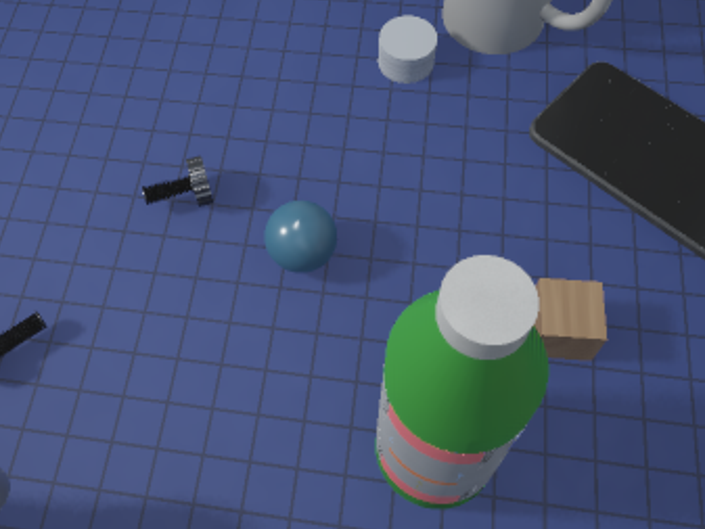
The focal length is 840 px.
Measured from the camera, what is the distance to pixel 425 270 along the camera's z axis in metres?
0.472

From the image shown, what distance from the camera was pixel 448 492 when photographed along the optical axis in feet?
1.246

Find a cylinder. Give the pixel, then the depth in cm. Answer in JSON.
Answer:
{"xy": [406, 49], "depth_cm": 51.2}

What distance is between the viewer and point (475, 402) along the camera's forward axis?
0.944 feet

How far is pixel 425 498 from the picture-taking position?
398 mm

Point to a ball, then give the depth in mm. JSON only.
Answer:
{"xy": [300, 237], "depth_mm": 438}

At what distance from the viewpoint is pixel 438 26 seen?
54.9 centimetres

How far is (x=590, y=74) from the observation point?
0.522 metres
